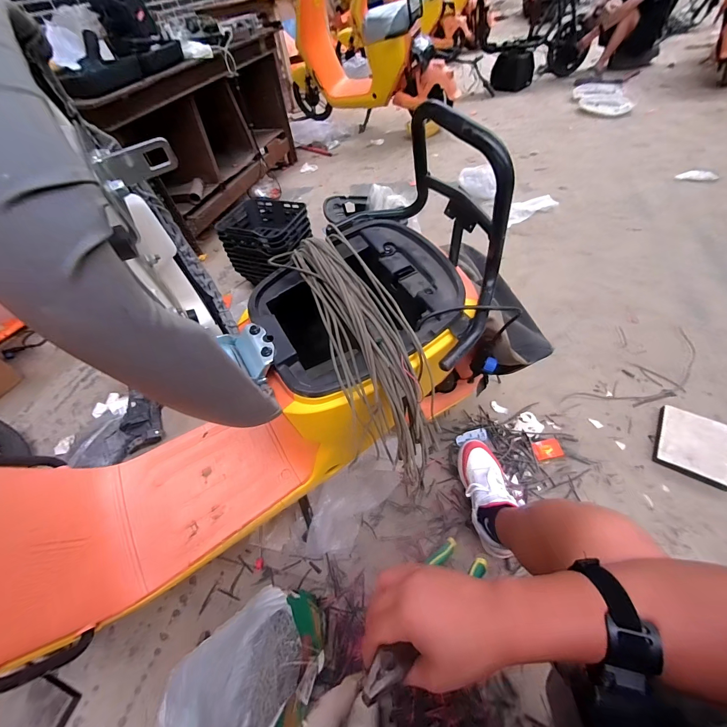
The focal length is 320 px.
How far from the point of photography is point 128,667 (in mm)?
718

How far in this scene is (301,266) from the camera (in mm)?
487

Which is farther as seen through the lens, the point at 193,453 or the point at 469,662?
the point at 193,453

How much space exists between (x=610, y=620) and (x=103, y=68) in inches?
84.16

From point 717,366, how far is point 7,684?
174.1 centimetres

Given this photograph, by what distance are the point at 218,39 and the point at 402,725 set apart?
2.62m

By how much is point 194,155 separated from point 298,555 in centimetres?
188.7

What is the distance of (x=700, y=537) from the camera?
2.424 ft

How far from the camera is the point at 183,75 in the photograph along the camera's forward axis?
1.45 m

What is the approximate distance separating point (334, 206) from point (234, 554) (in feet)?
3.90

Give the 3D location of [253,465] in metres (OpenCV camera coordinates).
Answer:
(-0.238, 0.220, 0.692)

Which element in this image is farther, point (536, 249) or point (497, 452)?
point (536, 249)

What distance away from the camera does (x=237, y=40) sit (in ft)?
5.53

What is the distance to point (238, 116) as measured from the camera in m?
1.85

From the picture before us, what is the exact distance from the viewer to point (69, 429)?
3.752 ft

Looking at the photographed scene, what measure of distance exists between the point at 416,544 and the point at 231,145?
2.33 metres

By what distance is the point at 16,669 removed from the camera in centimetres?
43.7

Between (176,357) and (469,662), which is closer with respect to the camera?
(176,357)

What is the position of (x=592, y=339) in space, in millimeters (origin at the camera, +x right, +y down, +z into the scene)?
(798, -85, 1116)

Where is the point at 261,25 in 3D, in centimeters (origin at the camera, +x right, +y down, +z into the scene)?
(-60.0, -197.9, 187.3)

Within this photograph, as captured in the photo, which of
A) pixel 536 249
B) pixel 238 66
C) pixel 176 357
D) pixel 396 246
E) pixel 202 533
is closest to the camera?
pixel 176 357

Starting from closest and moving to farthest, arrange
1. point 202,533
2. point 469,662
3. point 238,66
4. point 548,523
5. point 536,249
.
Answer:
point 469,662 → point 548,523 → point 202,533 → point 536,249 → point 238,66

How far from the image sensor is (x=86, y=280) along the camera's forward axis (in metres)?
0.15
